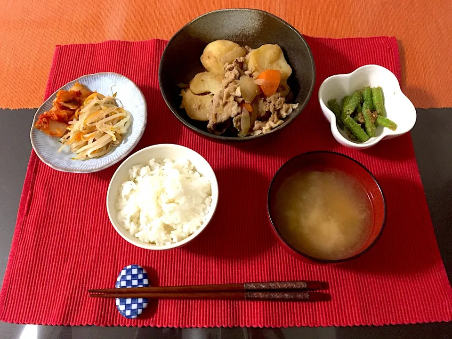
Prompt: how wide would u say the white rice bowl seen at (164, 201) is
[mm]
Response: 97 mm

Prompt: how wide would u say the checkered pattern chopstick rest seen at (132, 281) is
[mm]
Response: 33 mm

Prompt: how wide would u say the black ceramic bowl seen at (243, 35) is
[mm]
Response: 171 mm

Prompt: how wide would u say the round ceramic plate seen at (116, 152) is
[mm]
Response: 133 mm

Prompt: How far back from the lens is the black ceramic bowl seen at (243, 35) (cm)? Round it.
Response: 47 cm

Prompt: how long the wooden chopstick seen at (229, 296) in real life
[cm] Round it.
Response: 23 cm

